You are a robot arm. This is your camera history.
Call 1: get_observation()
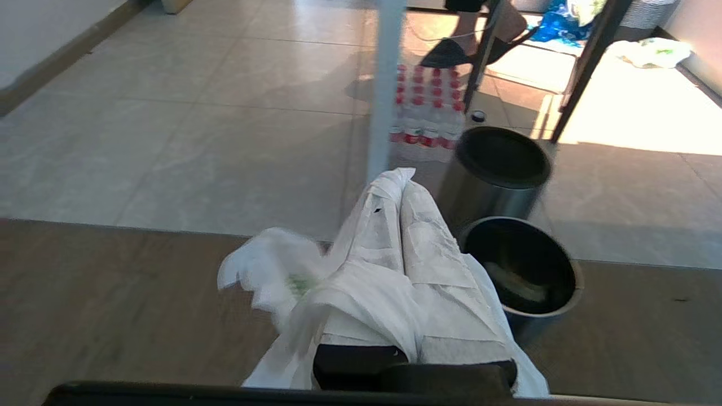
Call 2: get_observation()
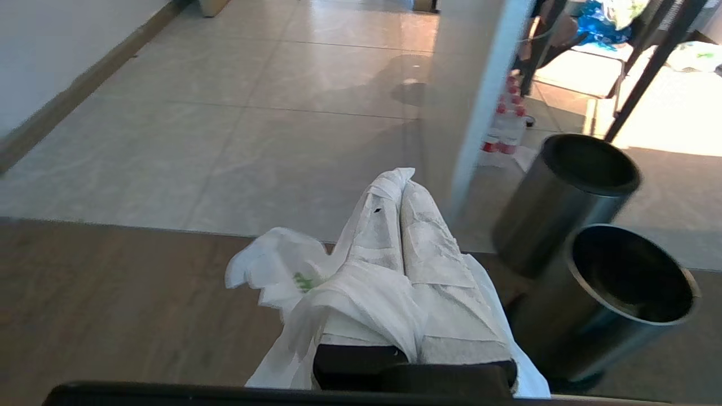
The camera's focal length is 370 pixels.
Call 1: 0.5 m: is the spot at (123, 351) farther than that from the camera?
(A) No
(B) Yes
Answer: B
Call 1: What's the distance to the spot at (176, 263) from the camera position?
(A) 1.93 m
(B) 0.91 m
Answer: B
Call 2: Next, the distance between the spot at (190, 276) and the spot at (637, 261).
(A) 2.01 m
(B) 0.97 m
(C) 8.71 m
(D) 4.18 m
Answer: B
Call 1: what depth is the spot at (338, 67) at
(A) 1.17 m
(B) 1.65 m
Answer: B
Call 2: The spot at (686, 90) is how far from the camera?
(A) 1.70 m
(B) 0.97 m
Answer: A
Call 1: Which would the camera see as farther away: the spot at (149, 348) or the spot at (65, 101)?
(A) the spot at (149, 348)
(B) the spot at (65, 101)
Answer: B
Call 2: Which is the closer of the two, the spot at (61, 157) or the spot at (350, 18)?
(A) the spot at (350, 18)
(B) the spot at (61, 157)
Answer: B
